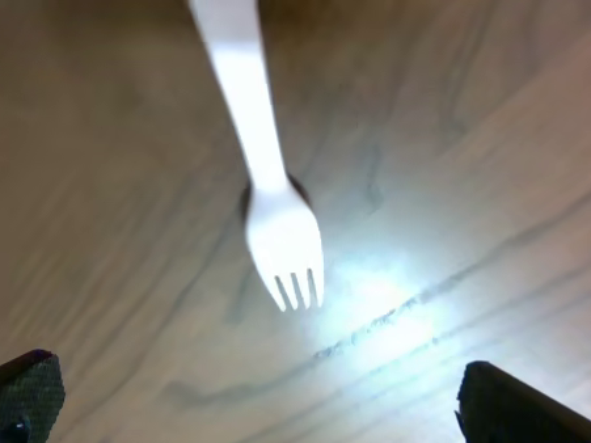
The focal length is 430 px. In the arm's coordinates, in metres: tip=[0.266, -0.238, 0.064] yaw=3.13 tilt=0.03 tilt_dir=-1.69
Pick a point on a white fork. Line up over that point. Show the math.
White fork: pixel (282, 227)
Going straight down, the gripper lands at: (257, 255)
Offset right in the image: about 0.009 m
Offset up in the image: about 0.011 m
Image right, in the arm's axes = (cos(yaw), sin(yaw)) = (cos(3.13), sin(3.13)) = (-1.000, 0.012)
Image up, in the arm's axes = (-sin(yaw), cos(yaw)) = (-0.012, -1.000)
Move = offset right * image right + offset up * image up = 0.009 * (-1.000, 0.012) + 0.011 * (-0.012, -1.000) = (-0.009, -0.011) m
Goal = tip + move = (0.266, -0.238) + (-0.009, -0.011) = (0.257, -0.249) m
Length of the move = sqrt((-0.009)^2 + (-0.011)^2) = 0.014 m
Lined up before moving (within 0.02 m)? 0.014 < 0.02, so yes
